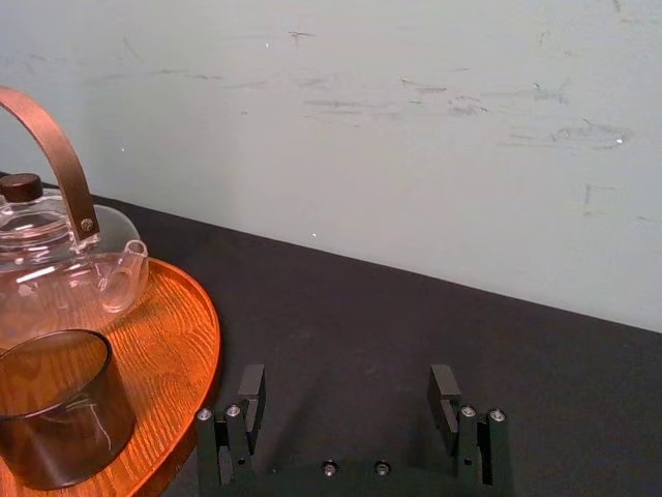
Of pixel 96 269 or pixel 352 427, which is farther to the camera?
pixel 96 269

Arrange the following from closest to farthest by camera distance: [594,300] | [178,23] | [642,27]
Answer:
1. [642,27]
2. [594,300]
3. [178,23]

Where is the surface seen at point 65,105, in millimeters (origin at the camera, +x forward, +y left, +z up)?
(558, 370, 207)

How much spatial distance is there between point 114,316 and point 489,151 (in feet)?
1.115

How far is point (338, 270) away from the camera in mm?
425

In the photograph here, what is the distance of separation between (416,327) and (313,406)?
0.118m

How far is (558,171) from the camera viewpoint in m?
0.336

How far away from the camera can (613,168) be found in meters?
0.319

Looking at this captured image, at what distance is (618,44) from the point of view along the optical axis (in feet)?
0.935

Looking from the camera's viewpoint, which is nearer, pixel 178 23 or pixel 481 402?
pixel 481 402

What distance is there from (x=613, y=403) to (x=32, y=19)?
0.744m

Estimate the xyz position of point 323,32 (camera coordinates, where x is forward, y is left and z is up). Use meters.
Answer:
(0.367, 0.009, 0.201)

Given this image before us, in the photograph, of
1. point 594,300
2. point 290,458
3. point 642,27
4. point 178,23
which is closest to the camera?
point 290,458

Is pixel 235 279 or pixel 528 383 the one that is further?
pixel 235 279

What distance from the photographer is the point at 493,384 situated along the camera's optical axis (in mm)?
293

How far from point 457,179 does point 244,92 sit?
23.8cm

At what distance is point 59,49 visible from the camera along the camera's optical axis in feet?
1.698

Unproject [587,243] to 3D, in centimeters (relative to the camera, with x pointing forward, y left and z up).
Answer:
(35.1, -22.0, 1.0)

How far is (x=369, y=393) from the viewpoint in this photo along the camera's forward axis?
0.285 m

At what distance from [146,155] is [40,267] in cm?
28.2

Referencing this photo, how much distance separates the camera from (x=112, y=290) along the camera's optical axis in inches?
12.19

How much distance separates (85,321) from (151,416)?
0.101 metres

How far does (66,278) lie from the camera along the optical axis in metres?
0.296
